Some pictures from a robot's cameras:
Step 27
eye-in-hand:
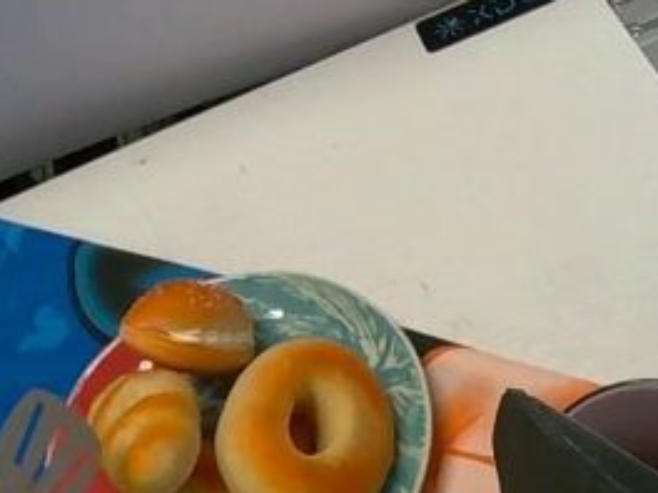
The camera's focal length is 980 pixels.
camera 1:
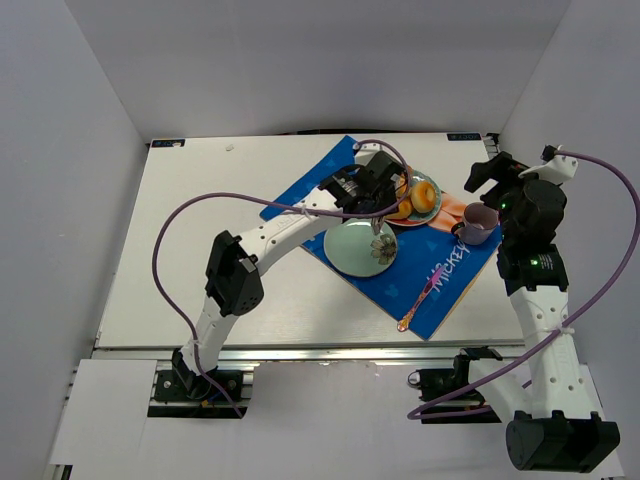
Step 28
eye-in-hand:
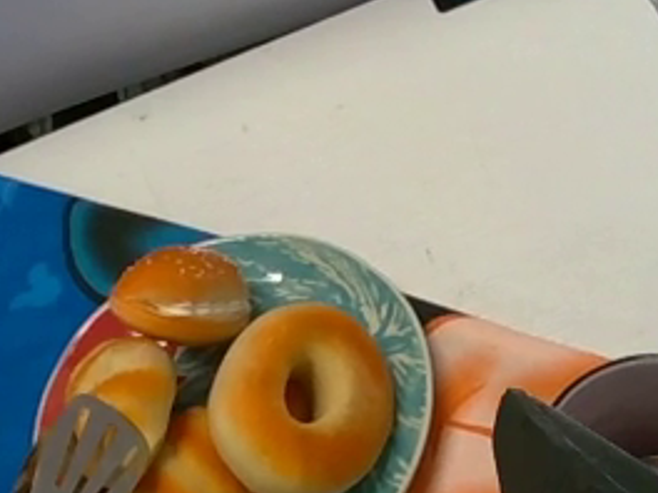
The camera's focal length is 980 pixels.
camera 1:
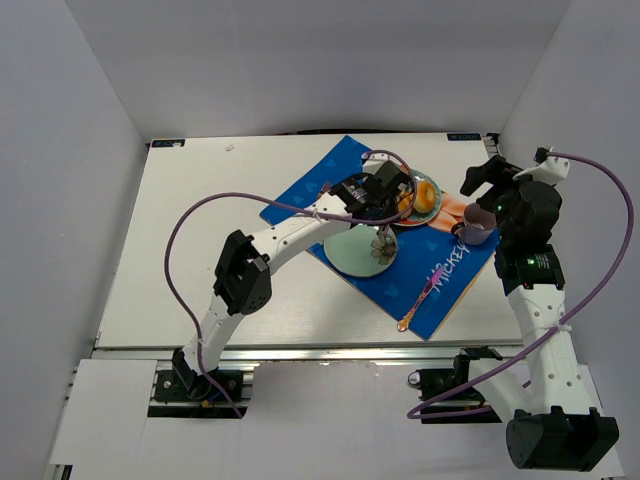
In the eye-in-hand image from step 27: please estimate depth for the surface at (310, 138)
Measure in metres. About 0.647 m
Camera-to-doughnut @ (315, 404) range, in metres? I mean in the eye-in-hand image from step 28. About 0.439 m
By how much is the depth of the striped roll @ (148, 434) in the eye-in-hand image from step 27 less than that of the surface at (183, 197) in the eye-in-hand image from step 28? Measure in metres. 0.181 m
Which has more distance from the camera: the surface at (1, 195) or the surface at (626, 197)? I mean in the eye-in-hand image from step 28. The surface at (1, 195)
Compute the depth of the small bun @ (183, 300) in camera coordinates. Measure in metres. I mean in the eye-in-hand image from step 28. About 0.473 m
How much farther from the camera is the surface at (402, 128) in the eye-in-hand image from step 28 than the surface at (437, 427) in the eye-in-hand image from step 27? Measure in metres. 0.107 m
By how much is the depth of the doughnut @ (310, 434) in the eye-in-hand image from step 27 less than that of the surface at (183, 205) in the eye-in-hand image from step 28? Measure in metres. 0.156 m
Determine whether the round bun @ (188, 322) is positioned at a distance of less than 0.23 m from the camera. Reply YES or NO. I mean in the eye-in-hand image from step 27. NO
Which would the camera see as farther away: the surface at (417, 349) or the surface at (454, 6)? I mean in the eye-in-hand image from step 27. The surface at (454, 6)
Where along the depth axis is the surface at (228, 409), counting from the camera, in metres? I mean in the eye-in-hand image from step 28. About 0.424 m
